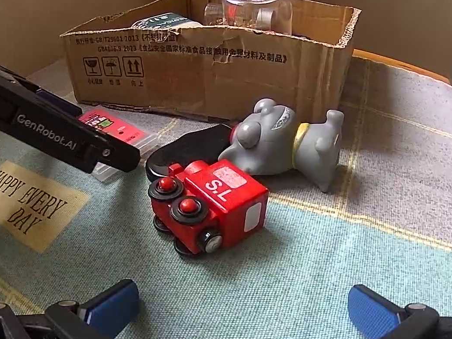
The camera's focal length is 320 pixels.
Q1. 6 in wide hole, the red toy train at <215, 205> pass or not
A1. yes

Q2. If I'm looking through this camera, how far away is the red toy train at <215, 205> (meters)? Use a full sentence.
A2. The distance between the lens and the red toy train at <215, 205> is 0.154 m.

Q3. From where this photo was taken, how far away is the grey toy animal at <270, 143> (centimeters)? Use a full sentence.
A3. The grey toy animal at <270, 143> is at a depth of 18.8 cm.

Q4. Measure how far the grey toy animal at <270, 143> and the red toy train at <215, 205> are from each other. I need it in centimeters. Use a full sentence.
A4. From the grey toy animal at <270, 143> to the red toy train at <215, 205> it is 5.8 cm.

